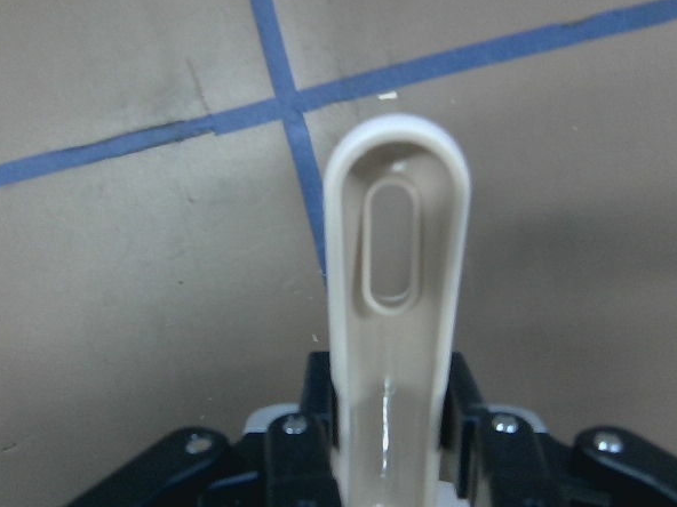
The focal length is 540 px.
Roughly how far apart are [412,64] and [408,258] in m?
0.08

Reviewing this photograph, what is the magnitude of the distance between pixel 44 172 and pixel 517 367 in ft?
0.80

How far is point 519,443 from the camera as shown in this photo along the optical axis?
0.330ft

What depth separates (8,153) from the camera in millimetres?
259

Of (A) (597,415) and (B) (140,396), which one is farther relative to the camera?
(B) (140,396)

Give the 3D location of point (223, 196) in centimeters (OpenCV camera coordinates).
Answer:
(-5.4, -2.6, 25.1)

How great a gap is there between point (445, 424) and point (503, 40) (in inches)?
6.50

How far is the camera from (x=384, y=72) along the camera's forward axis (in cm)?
23.3

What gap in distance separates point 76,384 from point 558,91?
27.1 centimetres

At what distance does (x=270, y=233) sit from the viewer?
0.25 m

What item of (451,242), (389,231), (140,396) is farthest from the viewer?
(140,396)

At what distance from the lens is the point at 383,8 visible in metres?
0.23

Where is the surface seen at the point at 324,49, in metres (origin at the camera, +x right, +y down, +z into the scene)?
(-0.006, -0.089, 0.234)

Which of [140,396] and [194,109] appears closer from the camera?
[194,109]

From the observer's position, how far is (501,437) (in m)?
0.10

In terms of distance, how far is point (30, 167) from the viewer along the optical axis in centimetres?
25.9

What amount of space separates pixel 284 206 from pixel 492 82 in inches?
4.19

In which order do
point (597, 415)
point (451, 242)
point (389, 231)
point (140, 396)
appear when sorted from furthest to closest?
point (140, 396)
point (597, 415)
point (389, 231)
point (451, 242)

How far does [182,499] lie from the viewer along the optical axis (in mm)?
96

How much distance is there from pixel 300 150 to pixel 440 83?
0.07 m

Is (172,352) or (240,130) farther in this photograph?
(172,352)

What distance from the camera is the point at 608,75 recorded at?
22.3 cm

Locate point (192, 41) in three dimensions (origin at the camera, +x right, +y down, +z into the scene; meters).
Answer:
(-0.065, -0.095, 0.240)
